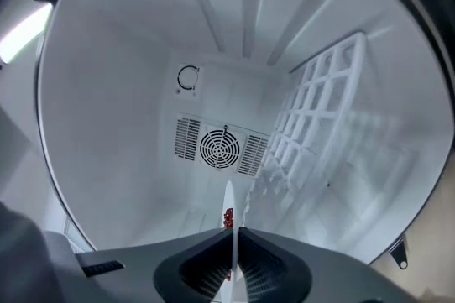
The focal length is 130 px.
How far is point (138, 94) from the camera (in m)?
0.151
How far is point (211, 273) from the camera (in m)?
0.074
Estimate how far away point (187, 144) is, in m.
0.258
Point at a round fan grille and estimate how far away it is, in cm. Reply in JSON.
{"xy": [219, 147], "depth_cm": 24.8}
